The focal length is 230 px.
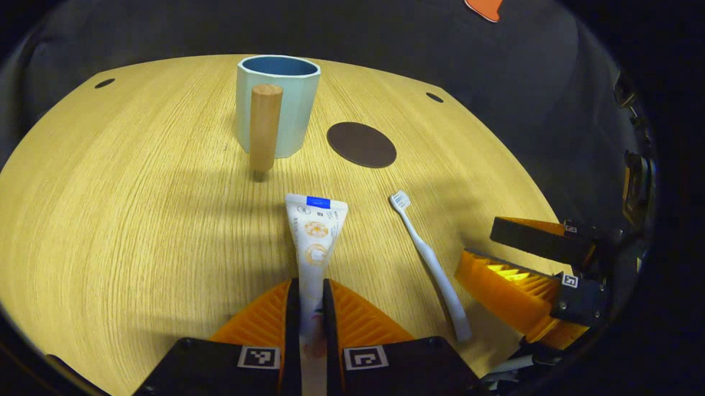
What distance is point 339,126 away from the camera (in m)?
0.31

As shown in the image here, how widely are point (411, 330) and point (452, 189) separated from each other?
0.22m

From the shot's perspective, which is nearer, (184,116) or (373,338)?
(373,338)

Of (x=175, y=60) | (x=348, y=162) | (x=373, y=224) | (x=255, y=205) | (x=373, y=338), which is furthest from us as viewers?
(x=175, y=60)

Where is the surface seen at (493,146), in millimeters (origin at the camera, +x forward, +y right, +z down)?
(504, 372, -142)

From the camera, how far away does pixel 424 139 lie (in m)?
0.38

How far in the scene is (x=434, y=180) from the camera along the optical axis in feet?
1.00

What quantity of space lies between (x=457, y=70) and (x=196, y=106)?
802mm

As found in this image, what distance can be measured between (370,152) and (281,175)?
125 mm

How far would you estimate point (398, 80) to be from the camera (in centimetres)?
58.5

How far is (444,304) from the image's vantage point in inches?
7.49

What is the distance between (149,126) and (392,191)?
12.99 inches

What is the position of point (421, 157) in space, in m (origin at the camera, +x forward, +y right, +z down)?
(0.332, 0.105, -0.067)

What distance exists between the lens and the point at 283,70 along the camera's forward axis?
0.704 feet

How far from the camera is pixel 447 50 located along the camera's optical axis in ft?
1.82

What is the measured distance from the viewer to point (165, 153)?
0.19 meters

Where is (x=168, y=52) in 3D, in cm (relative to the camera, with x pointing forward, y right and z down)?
(34.5, -47.0, -46.1)

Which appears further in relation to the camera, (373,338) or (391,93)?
(391,93)

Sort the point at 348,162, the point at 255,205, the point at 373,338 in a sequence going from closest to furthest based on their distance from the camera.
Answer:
the point at 373,338
the point at 255,205
the point at 348,162

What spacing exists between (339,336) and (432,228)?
7.41 inches

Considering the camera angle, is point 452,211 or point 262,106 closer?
point 262,106

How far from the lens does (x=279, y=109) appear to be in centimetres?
15.2

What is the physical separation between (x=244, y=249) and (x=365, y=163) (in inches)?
6.96
